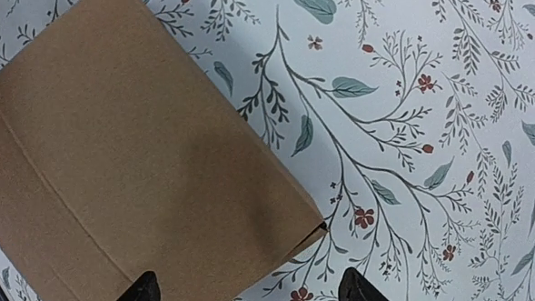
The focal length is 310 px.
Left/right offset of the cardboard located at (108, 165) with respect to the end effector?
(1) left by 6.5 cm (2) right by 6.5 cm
1
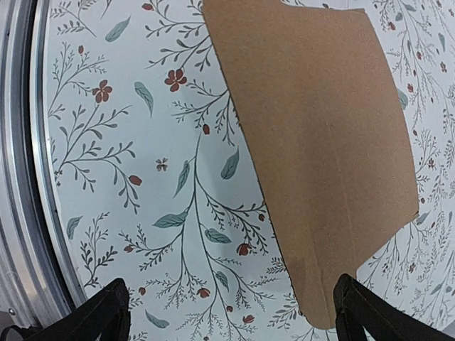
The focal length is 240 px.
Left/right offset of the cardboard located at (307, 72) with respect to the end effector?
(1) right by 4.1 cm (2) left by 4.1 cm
1
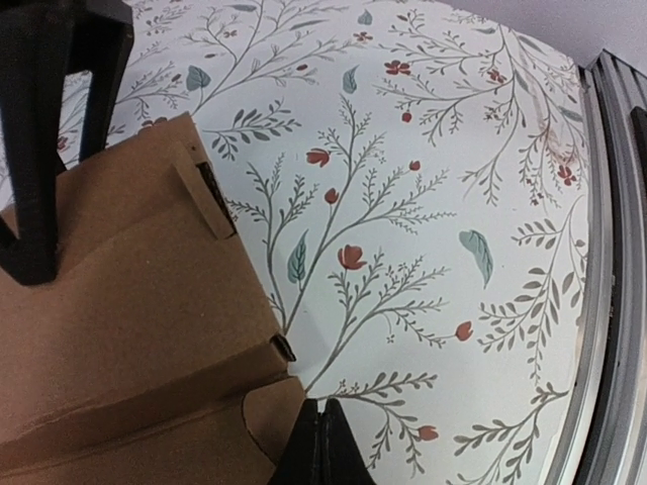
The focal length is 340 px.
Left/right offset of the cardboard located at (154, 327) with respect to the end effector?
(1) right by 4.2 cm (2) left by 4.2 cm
2
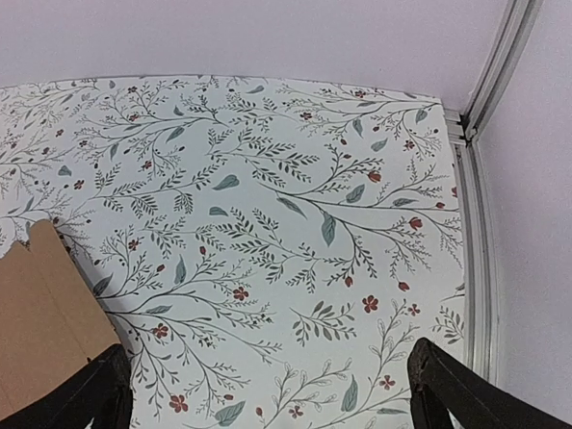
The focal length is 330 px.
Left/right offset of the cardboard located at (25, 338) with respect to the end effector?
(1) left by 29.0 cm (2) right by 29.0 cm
1
